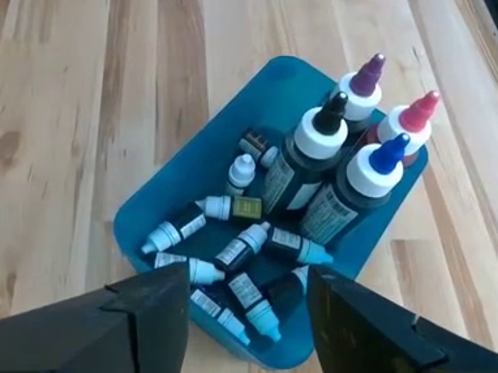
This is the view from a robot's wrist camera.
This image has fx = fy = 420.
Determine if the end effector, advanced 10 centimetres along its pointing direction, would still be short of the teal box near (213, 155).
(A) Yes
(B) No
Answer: A
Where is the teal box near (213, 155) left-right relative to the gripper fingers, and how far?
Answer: 1.2 centimetres to the left
